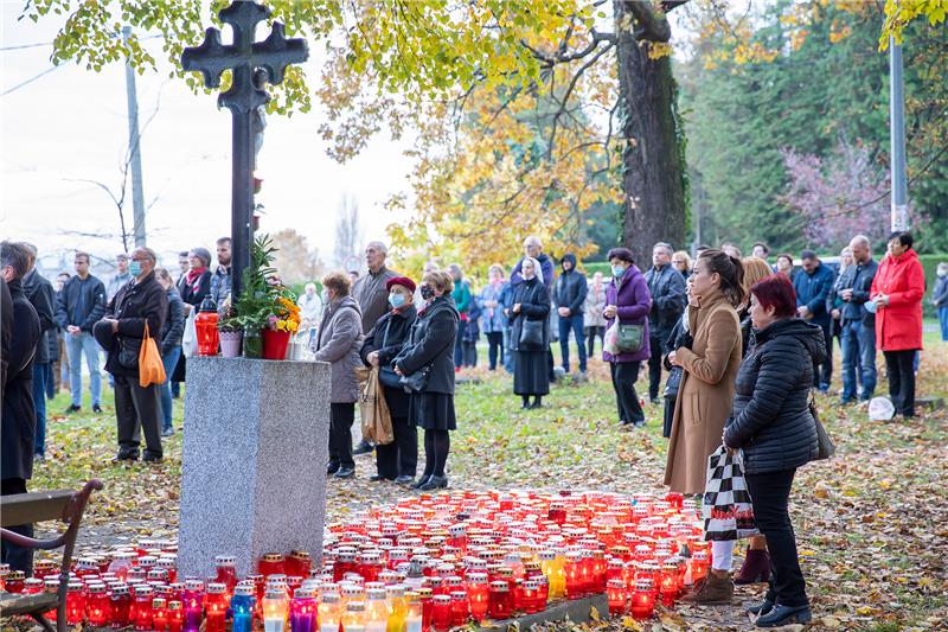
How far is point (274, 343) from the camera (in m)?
6.695
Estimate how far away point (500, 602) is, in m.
6.129
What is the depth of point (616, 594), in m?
6.668
